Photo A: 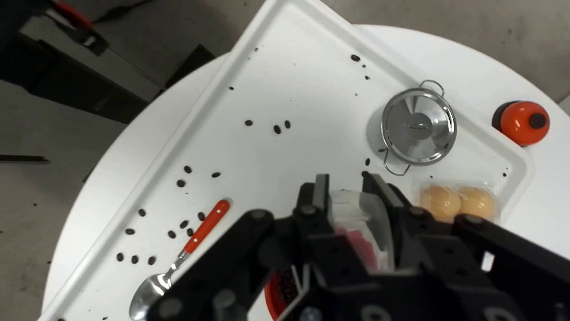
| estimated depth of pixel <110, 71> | 4 feet. |
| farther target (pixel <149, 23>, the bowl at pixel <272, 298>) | Pixel <149, 23>. |
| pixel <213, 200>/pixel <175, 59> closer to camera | Pixel <213, 200>. |
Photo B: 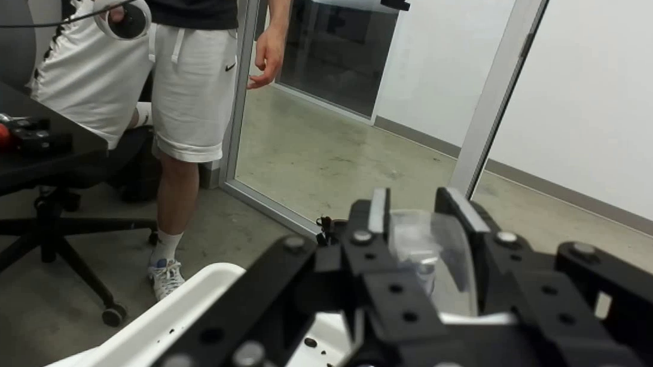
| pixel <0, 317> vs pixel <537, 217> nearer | Pixel <0, 317>. |
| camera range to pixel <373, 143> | 9 feet. |
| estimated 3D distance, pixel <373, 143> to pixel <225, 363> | 9 feet. |
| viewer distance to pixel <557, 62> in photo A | 4 feet. |
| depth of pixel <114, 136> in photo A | 4 feet. |
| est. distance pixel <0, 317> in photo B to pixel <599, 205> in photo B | 9 feet. |
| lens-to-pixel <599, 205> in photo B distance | 8 feet. |
